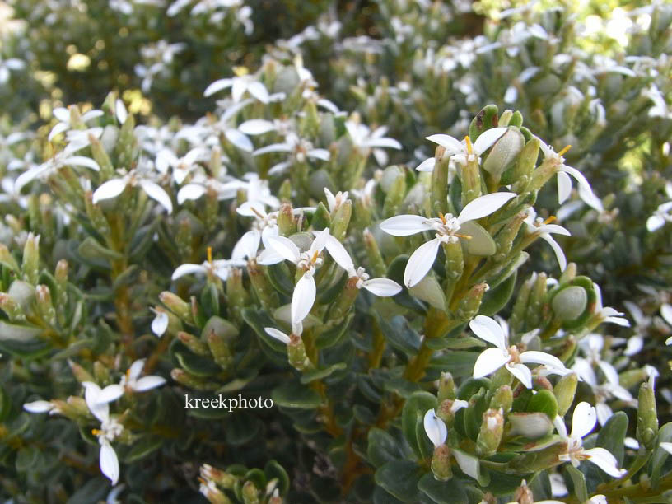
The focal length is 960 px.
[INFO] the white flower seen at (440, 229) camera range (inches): 4.1
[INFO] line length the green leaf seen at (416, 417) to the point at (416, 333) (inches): 0.5
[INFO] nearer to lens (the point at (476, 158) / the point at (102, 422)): point at (476, 158)
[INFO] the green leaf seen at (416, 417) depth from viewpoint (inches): 4.4
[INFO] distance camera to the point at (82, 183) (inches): 5.4
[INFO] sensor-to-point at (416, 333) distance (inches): 4.7
